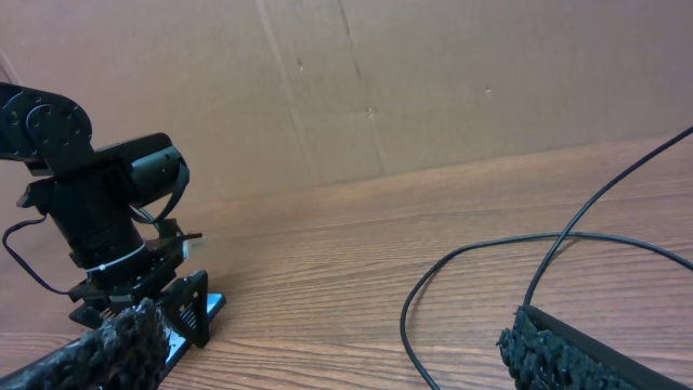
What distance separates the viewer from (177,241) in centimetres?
40.2

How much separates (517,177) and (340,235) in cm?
26.8

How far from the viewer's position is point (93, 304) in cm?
35.6

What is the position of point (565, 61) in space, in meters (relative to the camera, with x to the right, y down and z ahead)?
(0.313, -0.186, 0.490)

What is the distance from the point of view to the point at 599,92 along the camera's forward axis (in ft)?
1.622

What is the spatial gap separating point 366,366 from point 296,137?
0.468m

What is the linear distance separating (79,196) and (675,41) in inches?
27.69

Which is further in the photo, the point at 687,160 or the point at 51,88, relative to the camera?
the point at 51,88

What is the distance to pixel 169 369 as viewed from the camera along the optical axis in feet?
1.188

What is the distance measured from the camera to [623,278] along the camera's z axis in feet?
0.987

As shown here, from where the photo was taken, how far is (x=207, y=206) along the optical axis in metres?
0.789

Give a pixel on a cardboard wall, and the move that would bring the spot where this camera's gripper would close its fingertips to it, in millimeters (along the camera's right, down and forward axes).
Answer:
[378,88], offset (59, -211, 492)

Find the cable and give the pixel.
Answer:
(414, 291)

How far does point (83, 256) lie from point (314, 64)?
1.434 ft

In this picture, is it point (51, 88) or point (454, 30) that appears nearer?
point (454, 30)

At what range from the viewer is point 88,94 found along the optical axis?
78.4 cm

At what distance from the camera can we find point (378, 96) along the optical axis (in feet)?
1.946

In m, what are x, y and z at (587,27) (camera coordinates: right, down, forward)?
(0.327, -0.222, 0.465)

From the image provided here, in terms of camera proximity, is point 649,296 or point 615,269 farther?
point 615,269
